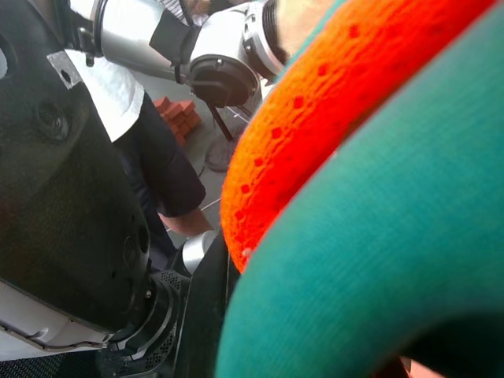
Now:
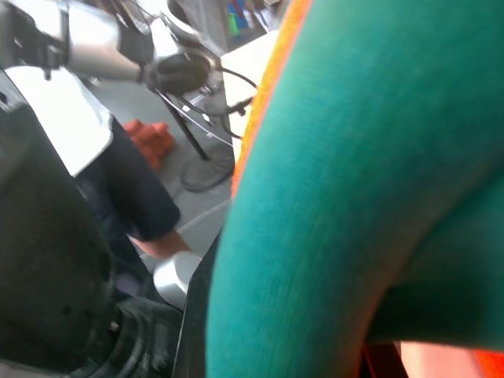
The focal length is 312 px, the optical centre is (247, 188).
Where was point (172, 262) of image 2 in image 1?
[200, 240]
